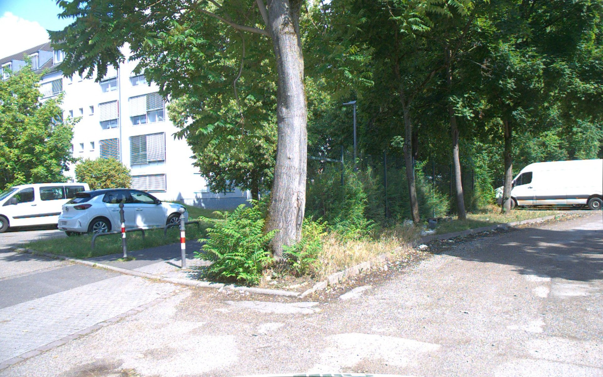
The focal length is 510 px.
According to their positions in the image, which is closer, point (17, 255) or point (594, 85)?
point (17, 255)

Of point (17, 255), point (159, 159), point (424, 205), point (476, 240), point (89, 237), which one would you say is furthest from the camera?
point (159, 159)

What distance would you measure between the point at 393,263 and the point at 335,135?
14.7m

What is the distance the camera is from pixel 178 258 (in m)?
10.7

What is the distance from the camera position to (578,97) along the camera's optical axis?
18568 millimetres

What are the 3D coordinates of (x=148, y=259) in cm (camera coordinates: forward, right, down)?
(1048, -326, 146)

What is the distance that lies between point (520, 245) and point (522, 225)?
19.2 feet

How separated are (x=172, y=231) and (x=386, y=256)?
7947 mm

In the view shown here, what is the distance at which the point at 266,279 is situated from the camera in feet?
24.9

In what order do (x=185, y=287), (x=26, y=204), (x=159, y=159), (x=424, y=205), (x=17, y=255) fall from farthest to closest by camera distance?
(x=159, y=159) > (x=26, y=204) > (x=424, y=205) > (x=17, y=255) > (x=185, y=287)

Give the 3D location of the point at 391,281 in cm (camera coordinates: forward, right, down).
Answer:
(785, 132, 142)

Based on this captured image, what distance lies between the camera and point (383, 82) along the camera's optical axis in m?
13.7

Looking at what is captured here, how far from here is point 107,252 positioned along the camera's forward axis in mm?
11481

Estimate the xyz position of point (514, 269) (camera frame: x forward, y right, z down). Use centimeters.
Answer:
(886, 363, 139)

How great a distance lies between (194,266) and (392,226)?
5.07 m

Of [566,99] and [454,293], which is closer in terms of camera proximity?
[454,293]

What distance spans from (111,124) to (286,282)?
4083cm

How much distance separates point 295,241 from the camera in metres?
7.80

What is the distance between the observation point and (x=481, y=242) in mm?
12553

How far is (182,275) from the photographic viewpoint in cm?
849

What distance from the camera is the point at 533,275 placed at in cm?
827

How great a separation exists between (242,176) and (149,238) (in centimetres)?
1084

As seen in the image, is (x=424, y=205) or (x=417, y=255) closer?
(x=417, y=255)
